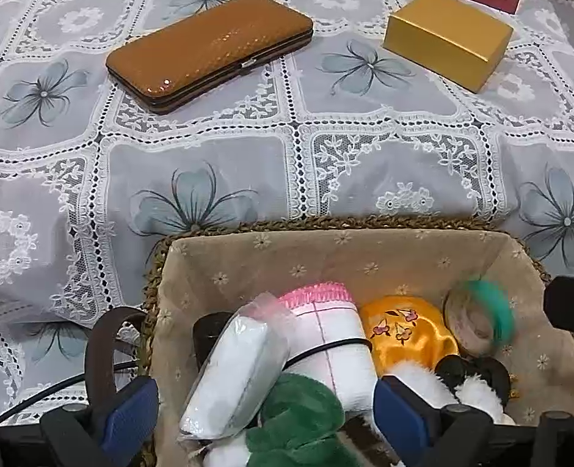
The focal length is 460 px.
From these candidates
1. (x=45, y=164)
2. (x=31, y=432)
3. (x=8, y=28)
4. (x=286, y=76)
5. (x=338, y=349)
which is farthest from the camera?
(x=8, y=28)

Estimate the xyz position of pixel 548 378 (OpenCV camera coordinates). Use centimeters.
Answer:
(15.9, 8.3, 23.2)

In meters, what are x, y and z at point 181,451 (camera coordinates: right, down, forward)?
(-0.046, 0.095, 0.180)

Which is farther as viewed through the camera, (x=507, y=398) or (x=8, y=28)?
(x=8, y=28)

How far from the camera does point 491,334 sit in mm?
267

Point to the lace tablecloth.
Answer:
[203, 155]

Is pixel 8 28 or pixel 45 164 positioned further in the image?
pixel 8 28

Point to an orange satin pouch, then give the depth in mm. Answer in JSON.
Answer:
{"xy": [405, 332], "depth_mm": 255}

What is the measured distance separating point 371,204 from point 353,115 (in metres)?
0.062

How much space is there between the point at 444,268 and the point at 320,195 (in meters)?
0.096

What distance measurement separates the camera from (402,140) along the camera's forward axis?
0.272 meters

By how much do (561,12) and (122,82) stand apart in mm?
468

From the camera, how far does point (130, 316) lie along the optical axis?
19.5 cm

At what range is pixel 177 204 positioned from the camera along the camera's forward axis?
0.249 meters

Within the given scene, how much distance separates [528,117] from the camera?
0.298 meters

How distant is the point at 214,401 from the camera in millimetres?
183

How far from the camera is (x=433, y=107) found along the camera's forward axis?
0.289 m

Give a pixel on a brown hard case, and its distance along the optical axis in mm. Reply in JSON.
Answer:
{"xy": [212, 51], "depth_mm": 303}

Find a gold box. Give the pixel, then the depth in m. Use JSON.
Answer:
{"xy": [447, 39], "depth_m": 0.306}

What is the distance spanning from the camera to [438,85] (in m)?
0.316

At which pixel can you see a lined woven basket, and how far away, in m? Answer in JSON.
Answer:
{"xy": [325, 253], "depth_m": 0.262}

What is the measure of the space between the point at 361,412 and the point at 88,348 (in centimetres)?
13.8
